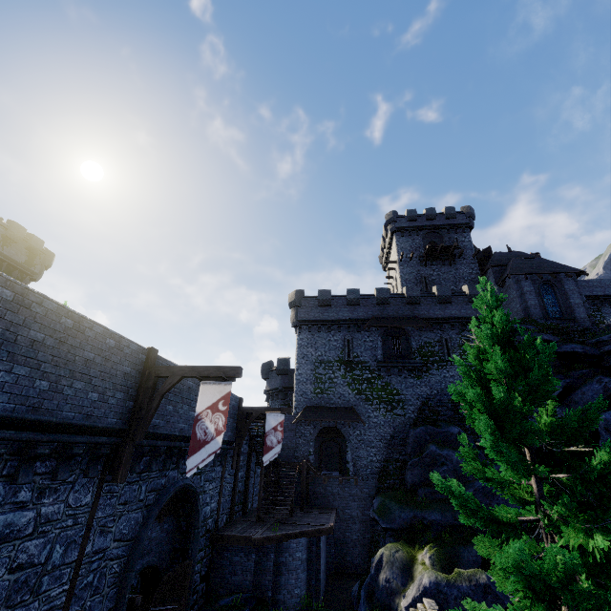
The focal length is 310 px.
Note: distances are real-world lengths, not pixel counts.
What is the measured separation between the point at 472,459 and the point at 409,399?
22.5 metres

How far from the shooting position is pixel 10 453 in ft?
21.5

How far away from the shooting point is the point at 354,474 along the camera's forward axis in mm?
25547

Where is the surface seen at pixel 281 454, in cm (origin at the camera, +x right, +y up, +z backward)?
(-214, -1311, -2681)

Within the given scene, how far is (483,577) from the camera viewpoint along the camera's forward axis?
1224cm

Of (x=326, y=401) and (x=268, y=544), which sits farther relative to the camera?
(x=326, y=401)

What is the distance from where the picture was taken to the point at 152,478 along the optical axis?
11.3 metres

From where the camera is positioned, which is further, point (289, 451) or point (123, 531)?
point (289, 451)

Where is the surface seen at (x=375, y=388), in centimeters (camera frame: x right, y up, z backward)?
(651, -767, -2836)

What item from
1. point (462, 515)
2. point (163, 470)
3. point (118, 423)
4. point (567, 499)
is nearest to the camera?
point (567, 499)

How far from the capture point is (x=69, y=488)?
790 cm

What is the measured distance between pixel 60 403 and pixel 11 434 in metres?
1.06

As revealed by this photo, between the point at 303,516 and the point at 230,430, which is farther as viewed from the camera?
the point at 303,516

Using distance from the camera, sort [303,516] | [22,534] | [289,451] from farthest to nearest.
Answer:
[289,451]
[303,516]
[22,534]

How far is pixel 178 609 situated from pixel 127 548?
5.38 metres

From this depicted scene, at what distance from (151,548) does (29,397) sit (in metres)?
10.2

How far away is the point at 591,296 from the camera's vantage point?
41.5 m

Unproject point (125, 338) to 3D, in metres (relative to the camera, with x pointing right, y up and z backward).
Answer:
(-5.51, -1.01, -9.36)

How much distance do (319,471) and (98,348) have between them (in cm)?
2363

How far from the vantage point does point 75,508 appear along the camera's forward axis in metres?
8.08

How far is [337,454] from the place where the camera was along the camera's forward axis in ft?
104

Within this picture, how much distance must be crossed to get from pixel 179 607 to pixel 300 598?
6.36 m

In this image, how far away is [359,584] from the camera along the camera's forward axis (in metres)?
17.7
